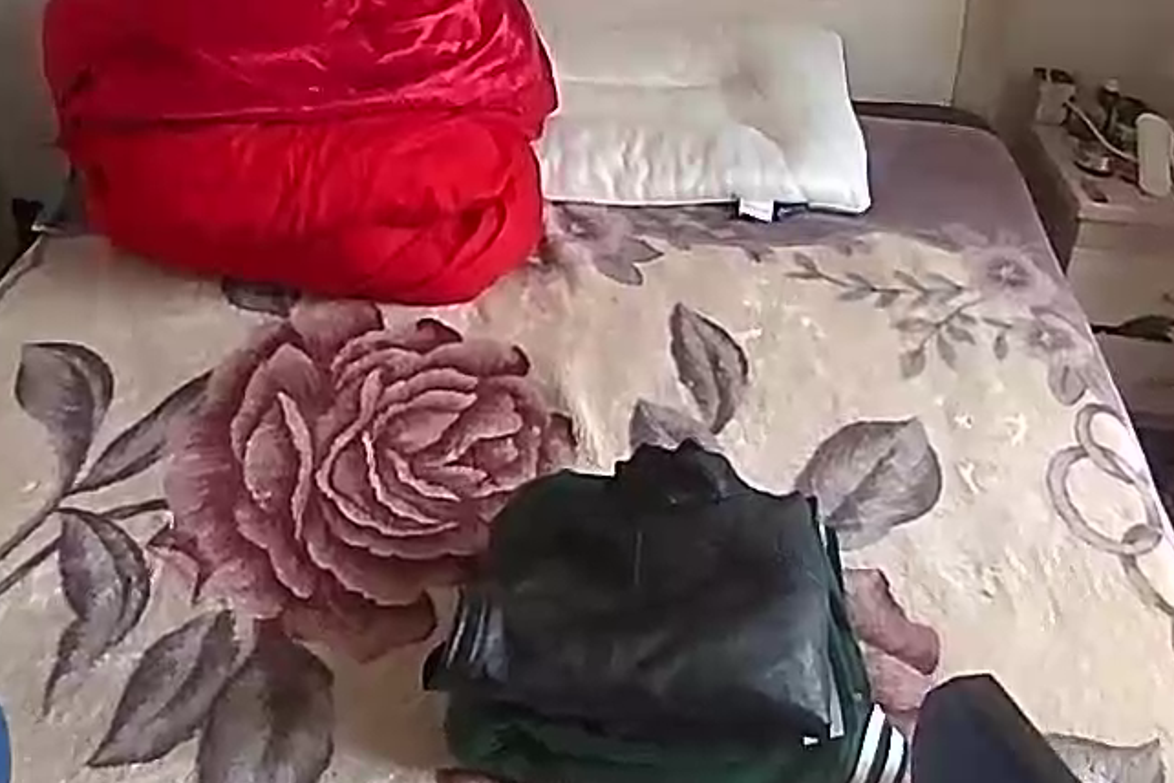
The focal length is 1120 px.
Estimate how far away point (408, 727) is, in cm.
83.3
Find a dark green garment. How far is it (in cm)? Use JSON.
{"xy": [631, 758], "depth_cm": 76.4}
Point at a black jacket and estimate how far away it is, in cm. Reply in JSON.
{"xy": [659, 593], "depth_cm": 79.8}
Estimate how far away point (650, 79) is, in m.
1.668
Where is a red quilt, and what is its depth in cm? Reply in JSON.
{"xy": [302, 81], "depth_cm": 125.6}
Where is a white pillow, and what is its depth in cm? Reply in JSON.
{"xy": [714, 127], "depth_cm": 157.7}
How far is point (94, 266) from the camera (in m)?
1.422
